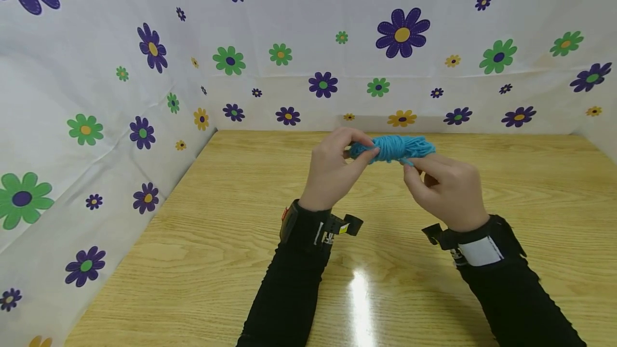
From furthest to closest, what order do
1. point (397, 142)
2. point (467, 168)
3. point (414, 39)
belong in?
point (414, 39)
point (397, 142)
point (467, 168)

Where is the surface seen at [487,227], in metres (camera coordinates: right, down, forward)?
(0.188, 0.068, 0.274)

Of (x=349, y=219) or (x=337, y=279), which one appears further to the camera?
(x=337, y=279)

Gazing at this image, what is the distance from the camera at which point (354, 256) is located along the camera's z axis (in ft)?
1.403

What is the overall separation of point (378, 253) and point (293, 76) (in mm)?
471

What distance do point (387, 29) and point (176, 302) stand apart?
2.149 ft

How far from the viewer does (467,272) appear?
12.06 inches

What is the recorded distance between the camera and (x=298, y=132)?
0.711 meters

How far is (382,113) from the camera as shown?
0.628m

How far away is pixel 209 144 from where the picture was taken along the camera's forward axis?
2.303 ft

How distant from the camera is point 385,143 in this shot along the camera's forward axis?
1.036 feet

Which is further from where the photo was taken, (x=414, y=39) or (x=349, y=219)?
(x=414, y=39)

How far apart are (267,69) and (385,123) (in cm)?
33.1

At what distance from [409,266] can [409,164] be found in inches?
8.68

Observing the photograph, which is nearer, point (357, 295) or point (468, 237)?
point (468, 237)

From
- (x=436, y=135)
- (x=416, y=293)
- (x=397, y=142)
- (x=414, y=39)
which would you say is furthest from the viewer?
(x=436, y=135)

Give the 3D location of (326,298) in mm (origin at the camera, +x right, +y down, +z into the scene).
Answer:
(12, 215, 380)

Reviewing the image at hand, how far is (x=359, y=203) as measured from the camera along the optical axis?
51.2cm

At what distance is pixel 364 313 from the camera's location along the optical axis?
361mm

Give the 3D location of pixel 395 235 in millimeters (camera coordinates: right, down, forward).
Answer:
(141, 128, 455)

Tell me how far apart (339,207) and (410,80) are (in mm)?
355

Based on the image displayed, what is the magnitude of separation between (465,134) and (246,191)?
0.599 m

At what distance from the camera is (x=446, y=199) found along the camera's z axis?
0.902ft
